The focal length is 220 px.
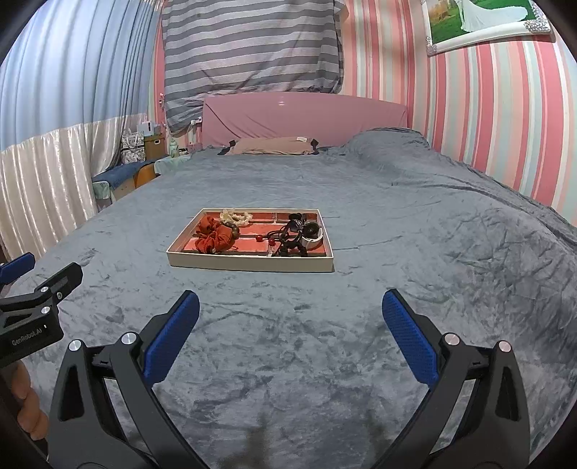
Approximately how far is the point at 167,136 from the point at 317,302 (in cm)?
246.4

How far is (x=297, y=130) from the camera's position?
1893 millimetres

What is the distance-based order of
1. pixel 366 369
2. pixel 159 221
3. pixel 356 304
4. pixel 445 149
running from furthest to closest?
pixel 445 149, pixel 159 221, pixel 356 304, pixel 366 369

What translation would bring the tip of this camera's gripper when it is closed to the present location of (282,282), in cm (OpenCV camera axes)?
(-1.2, 5.7, 26.1)

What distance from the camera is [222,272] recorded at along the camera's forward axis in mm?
409

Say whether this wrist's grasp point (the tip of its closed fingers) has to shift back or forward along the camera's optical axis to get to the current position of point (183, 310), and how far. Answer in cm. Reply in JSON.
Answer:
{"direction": "back", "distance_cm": 3.7}

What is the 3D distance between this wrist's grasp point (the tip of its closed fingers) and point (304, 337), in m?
0.197

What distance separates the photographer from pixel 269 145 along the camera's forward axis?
1.793 m

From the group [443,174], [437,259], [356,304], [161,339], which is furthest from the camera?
[443,174]

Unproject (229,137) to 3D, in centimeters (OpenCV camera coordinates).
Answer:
(-55.9, -87.4, 193.2)

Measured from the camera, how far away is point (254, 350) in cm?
26.5

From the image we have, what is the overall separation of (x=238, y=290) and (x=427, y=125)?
78.16 inches

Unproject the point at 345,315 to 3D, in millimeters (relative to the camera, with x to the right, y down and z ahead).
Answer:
(88, 134, 323)

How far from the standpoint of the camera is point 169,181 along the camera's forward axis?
0.991 metres

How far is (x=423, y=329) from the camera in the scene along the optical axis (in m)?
0.073

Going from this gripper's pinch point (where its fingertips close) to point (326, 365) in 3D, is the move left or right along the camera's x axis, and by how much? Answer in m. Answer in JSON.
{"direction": "right", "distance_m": 0.048}

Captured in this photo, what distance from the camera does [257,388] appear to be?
0.215 meters

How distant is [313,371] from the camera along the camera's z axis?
0.787 feet

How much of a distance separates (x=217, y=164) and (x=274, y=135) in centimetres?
82.8

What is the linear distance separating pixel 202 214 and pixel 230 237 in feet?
0.558

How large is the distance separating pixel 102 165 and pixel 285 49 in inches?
81.18

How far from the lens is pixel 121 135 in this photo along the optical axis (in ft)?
5.308

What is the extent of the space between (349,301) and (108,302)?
0.446m

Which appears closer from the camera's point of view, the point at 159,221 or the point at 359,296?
the point at 359,296

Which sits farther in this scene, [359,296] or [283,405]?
[359,296]

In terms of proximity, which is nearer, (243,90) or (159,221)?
(159,221)

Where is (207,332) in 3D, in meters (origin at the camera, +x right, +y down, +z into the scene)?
(-0.117, 0.148, 0.283)
